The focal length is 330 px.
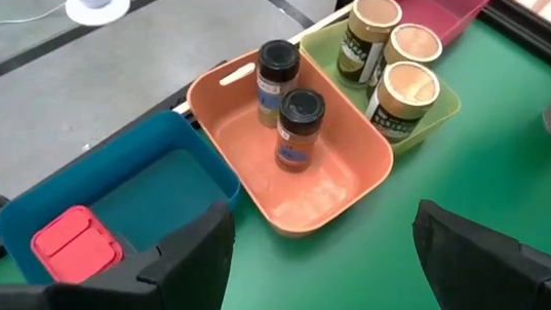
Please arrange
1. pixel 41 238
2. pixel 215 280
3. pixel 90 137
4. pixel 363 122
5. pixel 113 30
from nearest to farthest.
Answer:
1. pixel 215 280
2. pixel 41 238
3. pixel 363 122
4. pixel 90 137
5. pixel 113 30

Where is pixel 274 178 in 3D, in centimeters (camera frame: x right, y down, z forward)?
(-0.1, 2.8, 39.6)

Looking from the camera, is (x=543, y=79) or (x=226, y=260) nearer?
(x=226, y=260)

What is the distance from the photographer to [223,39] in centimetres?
168.7

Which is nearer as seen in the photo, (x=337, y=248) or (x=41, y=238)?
(x=41, y=238)

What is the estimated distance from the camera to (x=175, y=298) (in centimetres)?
6.5

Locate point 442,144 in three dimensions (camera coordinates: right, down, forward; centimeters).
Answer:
(22.5, -1.4, 43.5)

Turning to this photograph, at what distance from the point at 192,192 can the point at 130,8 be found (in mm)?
1730

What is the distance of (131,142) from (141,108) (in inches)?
47.62

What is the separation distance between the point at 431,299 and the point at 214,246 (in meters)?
0.338

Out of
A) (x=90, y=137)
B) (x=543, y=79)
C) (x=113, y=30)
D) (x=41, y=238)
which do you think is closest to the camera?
(x=41, y=238)

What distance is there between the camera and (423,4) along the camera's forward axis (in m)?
0.566

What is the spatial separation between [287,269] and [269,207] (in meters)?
0.070

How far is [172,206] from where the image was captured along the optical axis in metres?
0.373

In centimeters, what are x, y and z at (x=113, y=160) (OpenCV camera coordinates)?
(-16.9, 0.6, 35.5)

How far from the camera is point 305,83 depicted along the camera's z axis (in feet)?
1.309

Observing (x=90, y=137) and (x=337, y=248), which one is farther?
(x=90, y=137)

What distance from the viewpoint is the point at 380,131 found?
369 mm

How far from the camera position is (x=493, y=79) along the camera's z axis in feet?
1.633

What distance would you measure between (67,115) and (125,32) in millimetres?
523

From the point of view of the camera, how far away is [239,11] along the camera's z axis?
1.788 metres

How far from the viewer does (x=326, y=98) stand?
38.3 cm

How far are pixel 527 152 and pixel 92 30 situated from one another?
186.6 centimetres
